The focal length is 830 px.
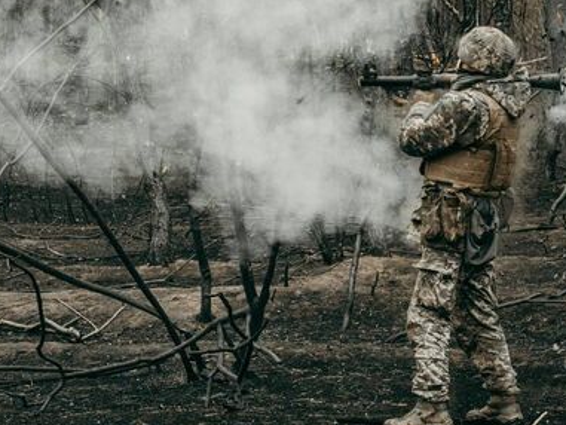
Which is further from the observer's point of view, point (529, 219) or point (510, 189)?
point (529, 219)

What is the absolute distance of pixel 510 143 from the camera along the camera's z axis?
169 inches

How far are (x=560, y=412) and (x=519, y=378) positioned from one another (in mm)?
738

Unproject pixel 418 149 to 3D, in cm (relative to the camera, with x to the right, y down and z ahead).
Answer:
(69, -32, 424)

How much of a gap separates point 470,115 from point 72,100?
54.8ft

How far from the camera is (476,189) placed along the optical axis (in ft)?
13.8

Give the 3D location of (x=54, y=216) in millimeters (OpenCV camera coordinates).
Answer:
(-3952, 63, 14220)

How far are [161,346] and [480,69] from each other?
3049 millimetres

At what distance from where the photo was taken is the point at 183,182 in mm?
16683

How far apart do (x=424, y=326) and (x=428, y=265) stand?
0.99 ft

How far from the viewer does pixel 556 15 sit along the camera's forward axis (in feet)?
34.0

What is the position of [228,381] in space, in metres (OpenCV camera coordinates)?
(-0.32, 0.97, 4.81)

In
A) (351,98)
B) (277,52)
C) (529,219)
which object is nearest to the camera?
(277,52)

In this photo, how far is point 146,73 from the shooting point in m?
10.6

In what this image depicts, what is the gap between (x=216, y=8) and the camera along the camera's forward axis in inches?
282

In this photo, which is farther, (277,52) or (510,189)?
(277,52)

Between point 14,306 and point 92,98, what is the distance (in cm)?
1361

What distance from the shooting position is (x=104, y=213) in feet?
48.4

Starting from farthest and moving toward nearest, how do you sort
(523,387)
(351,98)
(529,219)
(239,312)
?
(529,219) > (351,98) > (523,387) > (239,312)

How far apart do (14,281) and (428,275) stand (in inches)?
251

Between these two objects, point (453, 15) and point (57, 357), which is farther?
point (453, 15)

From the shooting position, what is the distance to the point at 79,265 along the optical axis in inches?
398

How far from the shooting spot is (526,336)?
6.21 m
